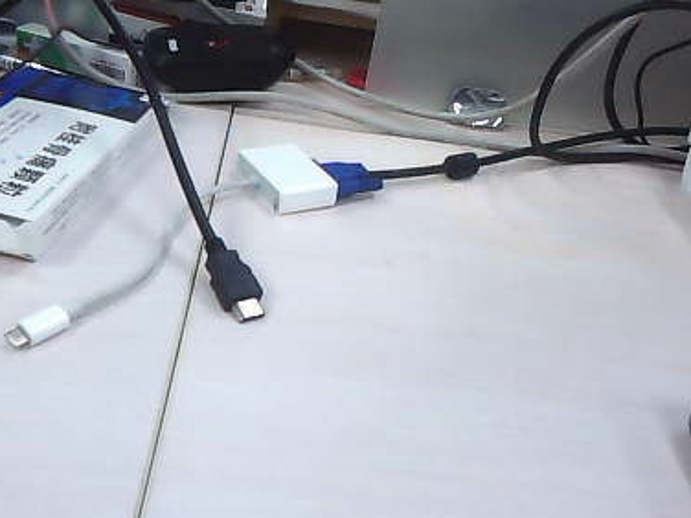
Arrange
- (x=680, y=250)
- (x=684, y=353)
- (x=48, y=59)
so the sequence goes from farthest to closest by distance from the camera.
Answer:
1. (x=48, y=59)
2. (x=680, y=250)
3. (x=684, y=353)

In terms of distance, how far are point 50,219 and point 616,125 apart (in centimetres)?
42.7

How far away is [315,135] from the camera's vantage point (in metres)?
0.58

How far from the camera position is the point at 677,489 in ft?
1.11

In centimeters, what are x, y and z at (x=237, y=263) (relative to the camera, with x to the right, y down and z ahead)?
(-5.1, 0.2, 39.6)

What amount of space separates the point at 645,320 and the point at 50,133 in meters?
0.34

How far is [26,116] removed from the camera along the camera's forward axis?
0.48 metres

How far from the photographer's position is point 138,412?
1.059ft

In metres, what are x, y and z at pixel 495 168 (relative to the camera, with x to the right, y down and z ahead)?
(0.104, -0.063, 0.585)

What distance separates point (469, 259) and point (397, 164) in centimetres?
12.1

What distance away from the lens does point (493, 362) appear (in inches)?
15.39

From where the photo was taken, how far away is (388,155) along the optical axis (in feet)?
1.89

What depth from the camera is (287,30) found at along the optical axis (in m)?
0.68

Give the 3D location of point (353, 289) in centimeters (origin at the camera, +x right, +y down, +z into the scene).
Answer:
(0.4, 1.5, 42.3)

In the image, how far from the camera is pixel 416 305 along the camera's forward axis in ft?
1.38

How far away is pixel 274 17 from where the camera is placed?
2.176 ft

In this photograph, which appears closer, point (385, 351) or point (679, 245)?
point (385, 351)

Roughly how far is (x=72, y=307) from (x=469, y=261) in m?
0.22

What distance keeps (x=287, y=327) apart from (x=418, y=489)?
104 mm

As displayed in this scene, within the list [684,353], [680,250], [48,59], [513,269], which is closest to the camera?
[684,353]

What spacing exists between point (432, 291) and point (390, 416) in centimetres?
10.4

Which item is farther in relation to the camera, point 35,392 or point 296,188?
point 296,188

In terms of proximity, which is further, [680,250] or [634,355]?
[680,250]
